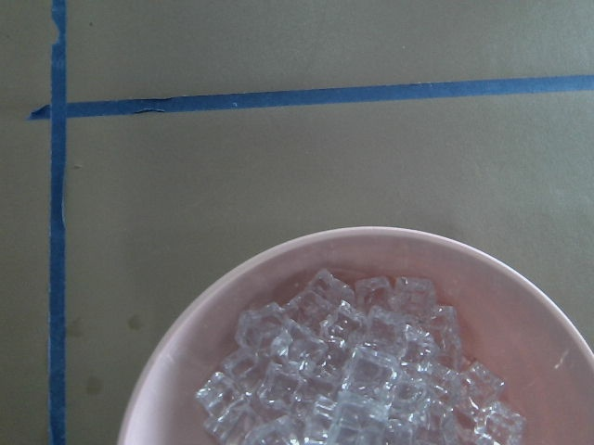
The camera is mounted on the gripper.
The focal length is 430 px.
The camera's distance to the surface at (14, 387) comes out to 26 cm.
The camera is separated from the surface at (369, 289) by 23 cm.
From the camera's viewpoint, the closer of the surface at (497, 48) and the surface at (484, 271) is the surface at (484, 271).
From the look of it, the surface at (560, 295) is 27 cm from the camera.
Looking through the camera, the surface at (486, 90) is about 28 cm away.
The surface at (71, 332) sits 27 cm from the camera.
